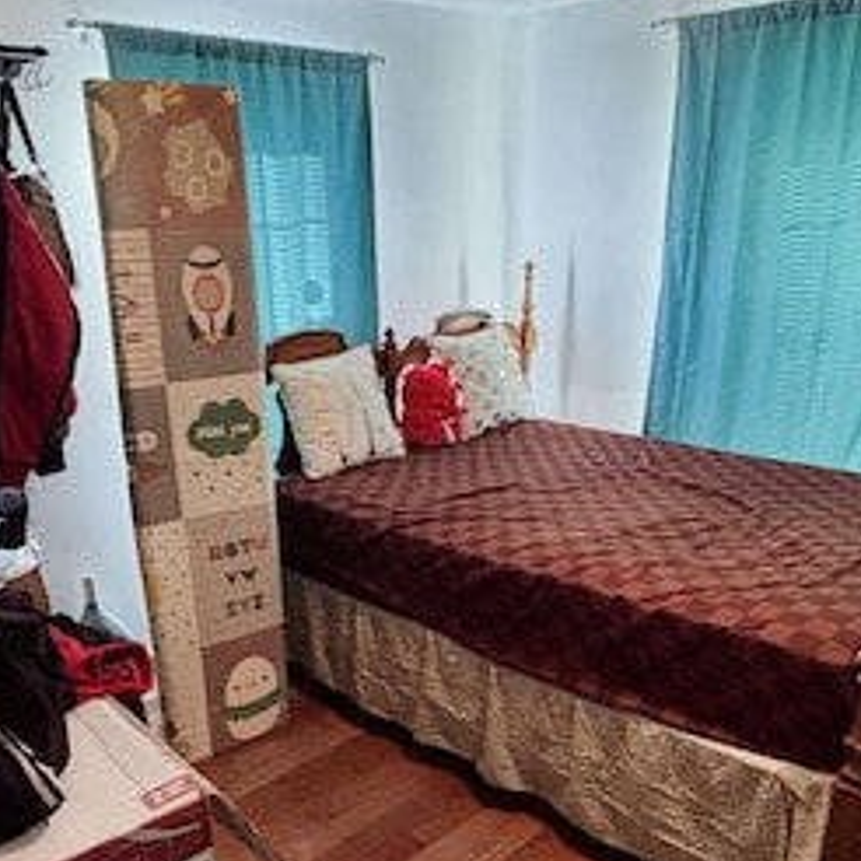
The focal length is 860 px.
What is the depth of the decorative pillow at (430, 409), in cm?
326.2
